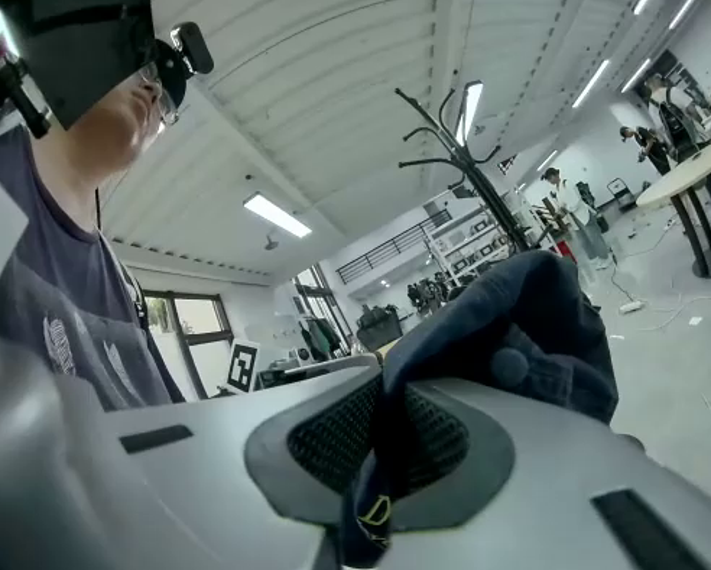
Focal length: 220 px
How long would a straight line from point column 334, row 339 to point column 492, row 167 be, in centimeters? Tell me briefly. The estimated distance from point column 492, row 167 to point column 334, row 339 is 506.0 centimeters.
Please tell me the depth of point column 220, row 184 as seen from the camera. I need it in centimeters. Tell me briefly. In camera coordinates, point column 220, row 184 has a depth of 192.7 centimeters.
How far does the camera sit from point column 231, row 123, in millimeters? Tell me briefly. The range from the camera to point column 231, row 123 is 1272 millimeters.
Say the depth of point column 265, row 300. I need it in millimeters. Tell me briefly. Relative to the camera, point column 265, row 300 sits at a depth of 4388 millimeters.
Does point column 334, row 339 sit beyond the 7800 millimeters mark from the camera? No.
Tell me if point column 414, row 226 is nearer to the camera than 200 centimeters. No.
